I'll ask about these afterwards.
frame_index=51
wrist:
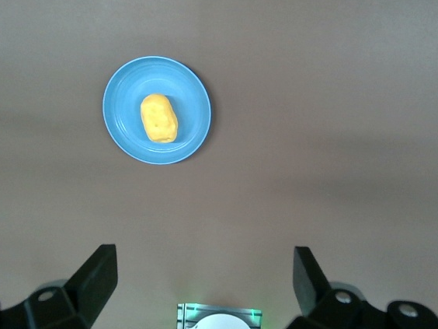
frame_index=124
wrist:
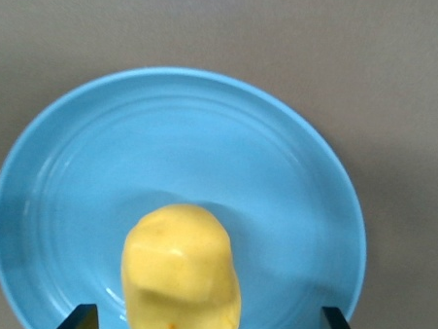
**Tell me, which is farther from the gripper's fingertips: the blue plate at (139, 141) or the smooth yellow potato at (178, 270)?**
blue plate

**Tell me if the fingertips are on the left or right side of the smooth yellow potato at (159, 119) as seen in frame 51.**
right

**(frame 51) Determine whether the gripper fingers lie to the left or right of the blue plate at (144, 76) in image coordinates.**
right

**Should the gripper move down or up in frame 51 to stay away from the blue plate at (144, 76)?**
down

